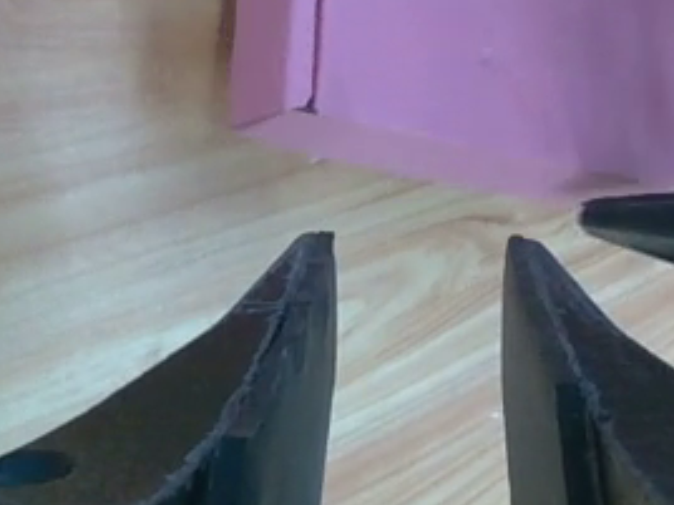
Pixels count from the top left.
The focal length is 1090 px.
Prompt: When you look at this picture and think about how far things are from the camera, which would you say is nearer, pixel (169,131) or pixel (438,222)? Format: JSON
Response: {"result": "pixel (169,131)"}

Prompt: For this image, determine the depth of pixel (74,136). Report lengths in cm. Format: JSON
Response: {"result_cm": 21.4}

Prompt: Pixel (609,157) or pixel (370,8): which one is farther away from the camera? Format: JSON
Response: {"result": "pixel (609,157)"}

Prompt: Report the depth value at pixel (657,126). Report lengths in cm. Format: JSON
Response: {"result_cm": 25.0}

Prompt: Straight-line distance, pixel (657,126) to pixel (169,131)? Report lengths in cm. Format: JSON
Response: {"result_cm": 11.2}

